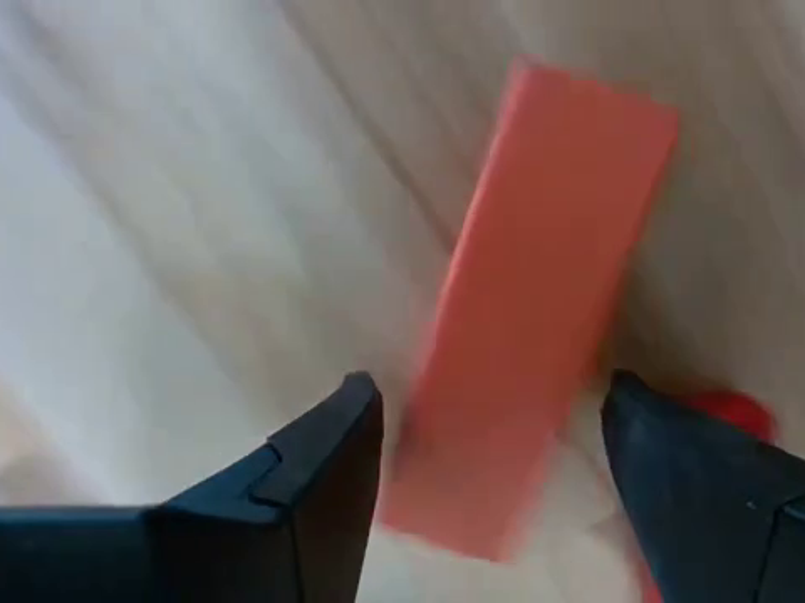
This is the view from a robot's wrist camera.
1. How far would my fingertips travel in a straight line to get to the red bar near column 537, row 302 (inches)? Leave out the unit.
0.9
